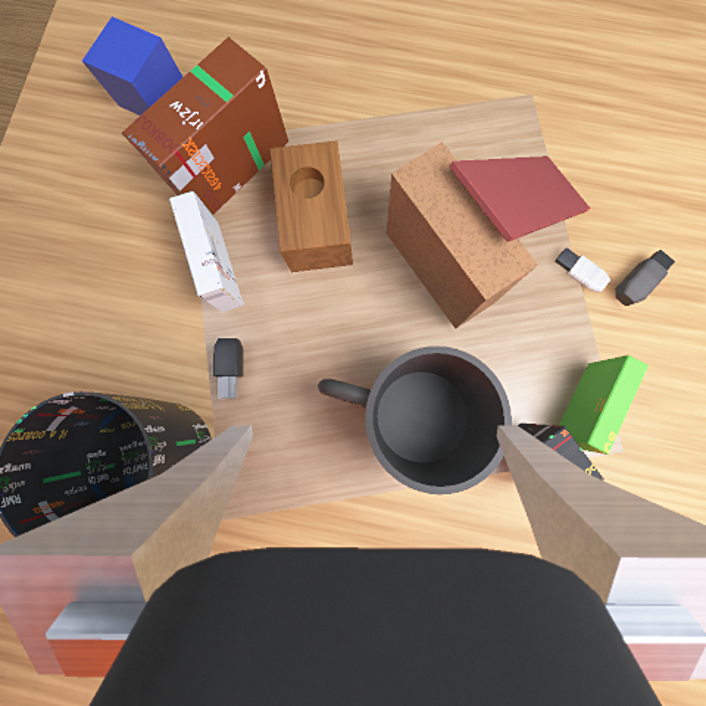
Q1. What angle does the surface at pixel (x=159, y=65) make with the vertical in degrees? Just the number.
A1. 0

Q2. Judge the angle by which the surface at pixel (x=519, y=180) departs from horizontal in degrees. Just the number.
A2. 36

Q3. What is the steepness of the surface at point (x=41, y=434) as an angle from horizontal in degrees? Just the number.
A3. 88

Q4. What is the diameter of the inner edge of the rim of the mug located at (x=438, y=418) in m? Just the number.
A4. 0.069

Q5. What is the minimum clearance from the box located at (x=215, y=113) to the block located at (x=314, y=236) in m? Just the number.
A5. 0.019

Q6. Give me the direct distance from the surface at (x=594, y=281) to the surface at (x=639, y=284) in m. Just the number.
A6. 0.027

